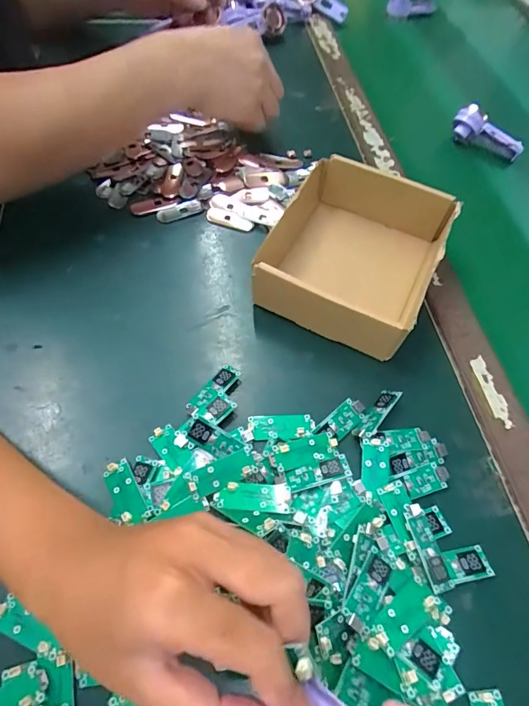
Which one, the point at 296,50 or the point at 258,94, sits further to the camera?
the point at 296,50

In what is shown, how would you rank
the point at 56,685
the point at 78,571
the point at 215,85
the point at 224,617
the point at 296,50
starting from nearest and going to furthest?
the point at 224,617
the point at 78,571
the point at 56,685
the point at 215,85
the point at 296,50

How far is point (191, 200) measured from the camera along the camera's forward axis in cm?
43.5

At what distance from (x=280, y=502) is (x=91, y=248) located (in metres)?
0.296

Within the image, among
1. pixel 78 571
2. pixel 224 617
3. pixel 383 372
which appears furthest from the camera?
pixel 383 372

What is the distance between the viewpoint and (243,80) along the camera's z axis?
1.350ft

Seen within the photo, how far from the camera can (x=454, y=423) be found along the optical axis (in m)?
0.326

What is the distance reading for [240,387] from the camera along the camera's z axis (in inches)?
13.25

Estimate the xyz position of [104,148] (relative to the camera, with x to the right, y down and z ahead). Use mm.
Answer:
(-153, -195, 395)

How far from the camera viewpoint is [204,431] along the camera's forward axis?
0.299 m

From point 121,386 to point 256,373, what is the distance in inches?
4.29

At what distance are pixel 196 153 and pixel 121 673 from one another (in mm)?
458

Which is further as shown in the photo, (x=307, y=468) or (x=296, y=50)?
(x=296, y=50)

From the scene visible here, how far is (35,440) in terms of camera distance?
30.2 cm

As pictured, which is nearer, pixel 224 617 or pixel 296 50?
pixel 224 617

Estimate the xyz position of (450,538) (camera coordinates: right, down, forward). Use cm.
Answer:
(12.7, 12.6, 28.2)

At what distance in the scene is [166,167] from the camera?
45.0cm

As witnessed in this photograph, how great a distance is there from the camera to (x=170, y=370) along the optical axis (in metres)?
0.338

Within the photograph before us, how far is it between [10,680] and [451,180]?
66.9 centimetres

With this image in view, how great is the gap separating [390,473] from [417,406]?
66 millimetres

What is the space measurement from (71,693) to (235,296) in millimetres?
297

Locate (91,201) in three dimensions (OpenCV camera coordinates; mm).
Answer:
(-178, -156, 425)

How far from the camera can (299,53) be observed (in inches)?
23.68
